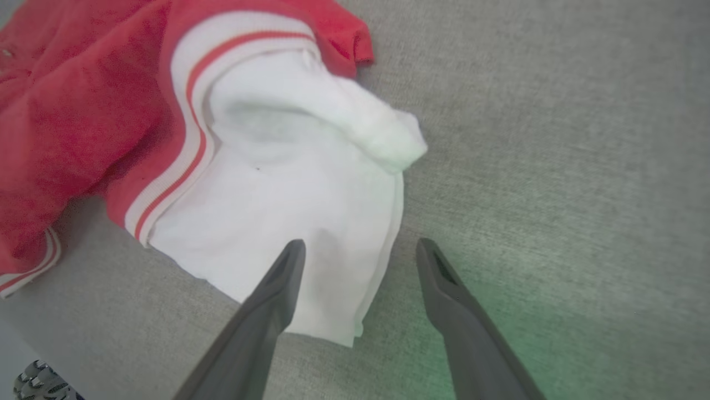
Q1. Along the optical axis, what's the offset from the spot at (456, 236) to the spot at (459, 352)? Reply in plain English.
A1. Close to -4.2 cm.

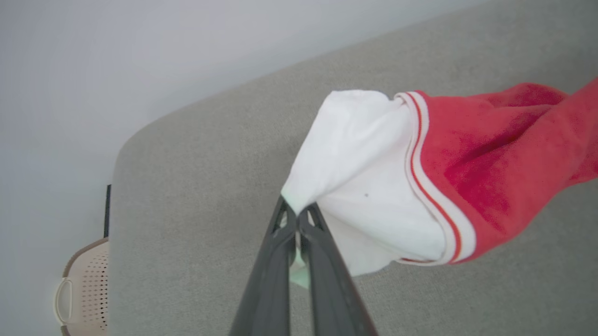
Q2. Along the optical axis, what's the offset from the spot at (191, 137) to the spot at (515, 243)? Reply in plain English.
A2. Close to -15.7 cm.

